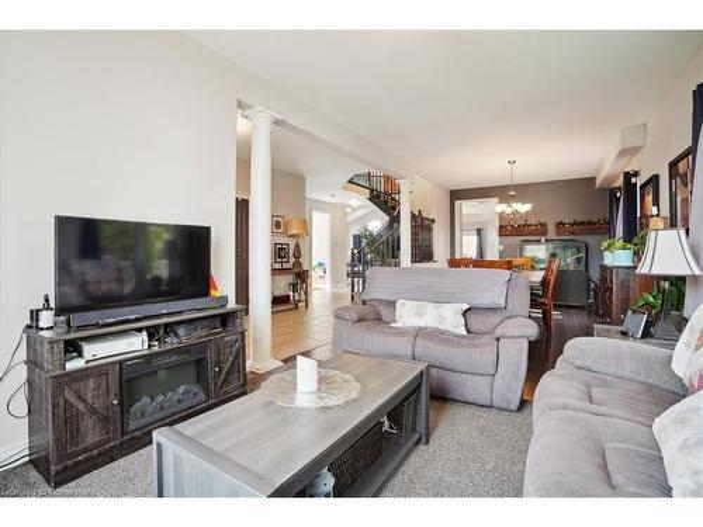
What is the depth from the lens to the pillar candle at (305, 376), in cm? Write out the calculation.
Edge pixels: (307, 356), (306, 393)
Physical size across the view: about 16.3 cm
Size in pixels = sqrt((307 - 306)^2 + (393 - 356)^2) = 37 px
Focal length: about 360 px
Depth = focal length * physical size / size in pixels = 360 * 16.3 / 37 = 158.6 cm
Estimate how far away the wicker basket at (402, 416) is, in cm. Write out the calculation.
Edge pixels: (407, 395), (405, 440)
Physical size across the view: about 24.8 cm
Size in pixels = sqrt((407 - 405)^2 + (440 - 395)^2) = 45 px
Depth = focal length * physical size / size in pixels = 360 * 24.8 / 45 = 198.4 cm
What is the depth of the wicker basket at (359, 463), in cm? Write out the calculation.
Edge pixels: (384, 435), (333, 488)
Physical size across the view: about 32.0 cm
Size in pixels = sqrt((384 - 333)^2 + (488 - 435)^2) = 74 px
Depth = focal length * physical size / size in pixels = 360 * 32.0 / 74 = 155.7 cm
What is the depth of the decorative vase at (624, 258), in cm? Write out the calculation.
Edge pixels: (613, 257), (633, 257)
Physical size across the view: about 19.2 cm
Size in pixels = 633 - 613 = 20 px
Depth = focal length * physical size / size in pixels = 360 * 19.2 / 20 = 345.6 cm
